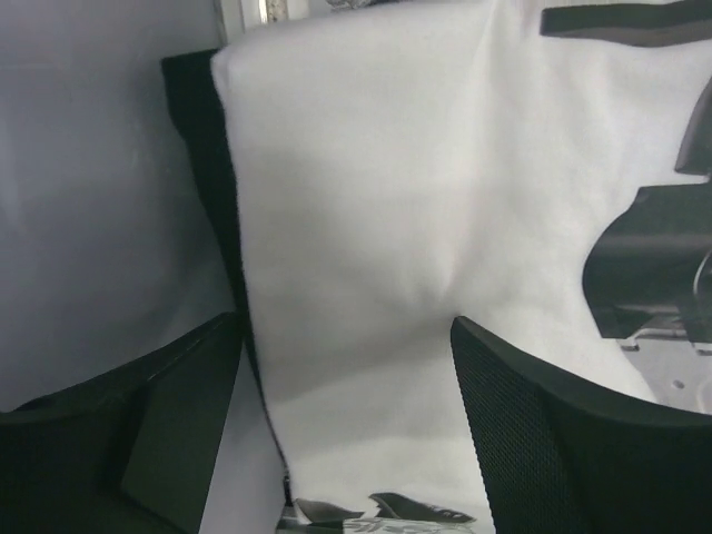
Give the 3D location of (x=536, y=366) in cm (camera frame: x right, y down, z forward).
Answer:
(4.2, 2.1, 9.7)

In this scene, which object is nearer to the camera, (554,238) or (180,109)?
(554,238)

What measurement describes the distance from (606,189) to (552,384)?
0.07 m

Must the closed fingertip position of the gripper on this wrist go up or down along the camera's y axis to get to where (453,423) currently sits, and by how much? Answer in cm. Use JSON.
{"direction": "down", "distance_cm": 3.9}

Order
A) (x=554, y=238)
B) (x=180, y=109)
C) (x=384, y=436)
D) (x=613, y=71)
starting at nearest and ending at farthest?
(x=613, y=71) < (x=554, y=238) < (x=180, y=109) < (x=384, y=436)

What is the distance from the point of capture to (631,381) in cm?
14.7

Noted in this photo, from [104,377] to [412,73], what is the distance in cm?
10.2

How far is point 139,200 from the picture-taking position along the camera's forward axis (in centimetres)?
13.9

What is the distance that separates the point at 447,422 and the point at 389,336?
4.5 centimetres

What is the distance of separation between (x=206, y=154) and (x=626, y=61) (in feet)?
0.43

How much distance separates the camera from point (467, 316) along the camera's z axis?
0.14m

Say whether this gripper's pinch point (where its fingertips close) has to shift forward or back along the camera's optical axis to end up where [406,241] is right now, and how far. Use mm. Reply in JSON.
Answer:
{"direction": "back", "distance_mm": 18}

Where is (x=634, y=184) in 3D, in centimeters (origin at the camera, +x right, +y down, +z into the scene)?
(7.9, -2.4, 11.8)

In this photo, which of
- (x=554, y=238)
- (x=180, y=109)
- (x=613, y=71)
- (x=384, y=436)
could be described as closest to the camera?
(x=613, y=71)

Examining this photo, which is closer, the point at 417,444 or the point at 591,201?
the point at 591,201

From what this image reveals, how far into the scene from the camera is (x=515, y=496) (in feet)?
0.30

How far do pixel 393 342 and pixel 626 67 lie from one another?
101mm

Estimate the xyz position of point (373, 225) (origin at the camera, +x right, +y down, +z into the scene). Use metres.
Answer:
(0.008, -0.013, 0.128)

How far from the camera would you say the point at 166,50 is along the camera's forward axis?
0.470 feet

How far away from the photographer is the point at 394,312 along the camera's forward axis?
142 mm

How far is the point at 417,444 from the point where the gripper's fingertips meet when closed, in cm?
6.2

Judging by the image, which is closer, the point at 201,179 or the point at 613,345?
the point at 613,345

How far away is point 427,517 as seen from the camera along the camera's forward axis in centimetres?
19.7

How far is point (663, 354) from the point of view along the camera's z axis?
0.459 ft

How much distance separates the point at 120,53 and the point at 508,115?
0.11m

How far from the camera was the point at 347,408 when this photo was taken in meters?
0.16

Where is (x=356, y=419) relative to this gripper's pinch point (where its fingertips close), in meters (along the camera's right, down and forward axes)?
(0.005, 0.039, 0.017)
